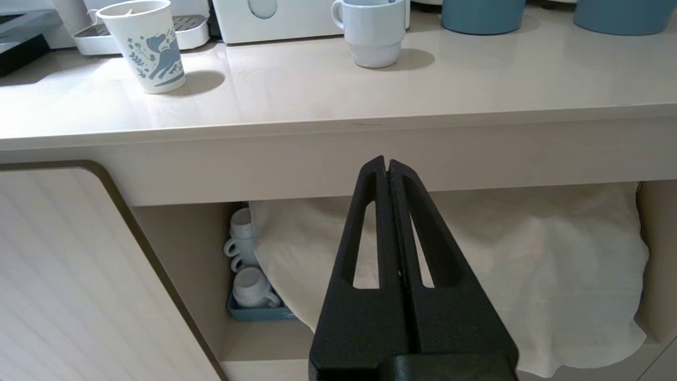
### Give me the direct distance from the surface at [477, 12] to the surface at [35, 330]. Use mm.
823 millimetres

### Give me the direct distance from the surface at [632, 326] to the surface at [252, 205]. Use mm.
731 millimetres

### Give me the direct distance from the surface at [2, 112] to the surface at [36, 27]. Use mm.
166 millimetres

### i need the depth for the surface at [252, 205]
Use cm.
74.8 centimetres

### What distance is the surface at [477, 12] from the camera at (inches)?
20.9 inches

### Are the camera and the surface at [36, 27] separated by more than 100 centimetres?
no

